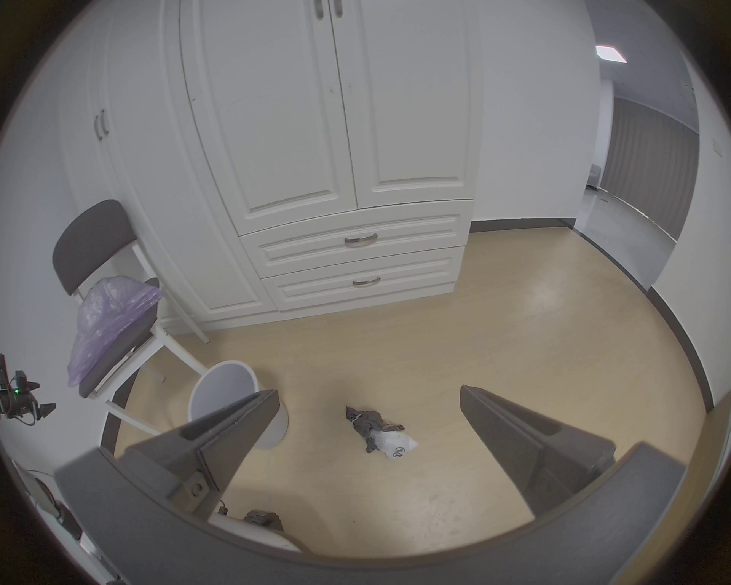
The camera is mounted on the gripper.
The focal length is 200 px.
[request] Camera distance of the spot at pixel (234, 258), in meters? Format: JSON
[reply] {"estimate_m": 0.618}
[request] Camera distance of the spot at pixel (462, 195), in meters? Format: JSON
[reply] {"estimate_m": 0.568}
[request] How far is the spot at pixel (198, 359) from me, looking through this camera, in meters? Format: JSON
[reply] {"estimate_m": 0.743}
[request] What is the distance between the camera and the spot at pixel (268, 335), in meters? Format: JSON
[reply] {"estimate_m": 0.828}
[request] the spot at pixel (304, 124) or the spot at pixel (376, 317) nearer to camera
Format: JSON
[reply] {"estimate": "spot at pixel (304, 124)"}
